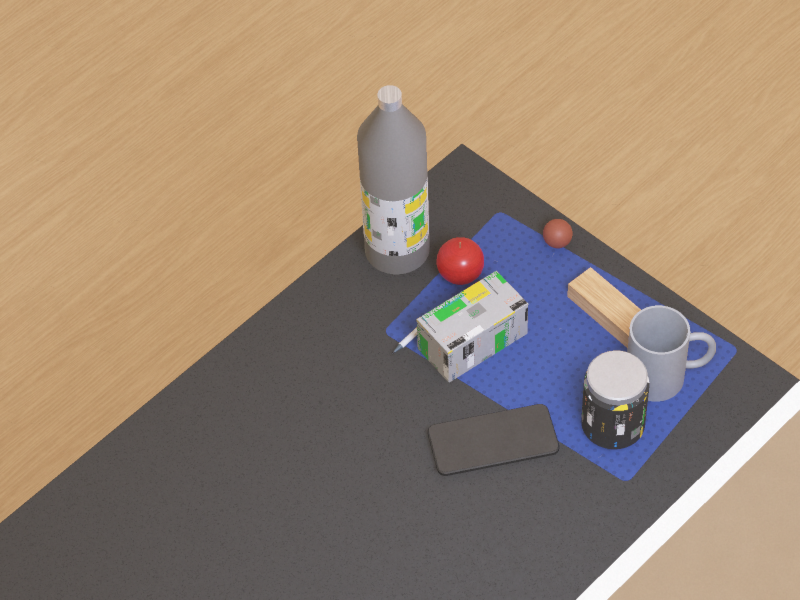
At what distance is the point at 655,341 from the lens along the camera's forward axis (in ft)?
9.262

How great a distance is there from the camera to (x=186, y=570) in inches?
105.42

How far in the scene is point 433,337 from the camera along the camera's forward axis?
279.3 cm

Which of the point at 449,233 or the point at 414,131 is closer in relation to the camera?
the point at 414,131

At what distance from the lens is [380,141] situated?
2745 mm

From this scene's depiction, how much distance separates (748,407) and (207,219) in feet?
5.020

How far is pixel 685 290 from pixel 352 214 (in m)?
0.631

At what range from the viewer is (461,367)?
9.266 feet

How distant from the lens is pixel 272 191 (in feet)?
13.458

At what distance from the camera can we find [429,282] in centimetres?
293.1

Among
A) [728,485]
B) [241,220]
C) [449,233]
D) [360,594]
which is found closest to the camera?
[728,485]

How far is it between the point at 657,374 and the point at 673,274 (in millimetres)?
1221

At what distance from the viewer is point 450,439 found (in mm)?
2770

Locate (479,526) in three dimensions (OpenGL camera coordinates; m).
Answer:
(0.098, -0.280, -2.703)

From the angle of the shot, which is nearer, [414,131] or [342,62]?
[414,131]

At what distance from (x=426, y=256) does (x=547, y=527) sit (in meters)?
0.447

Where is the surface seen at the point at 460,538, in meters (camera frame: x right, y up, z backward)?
(0.074, -0.294, -2.693)
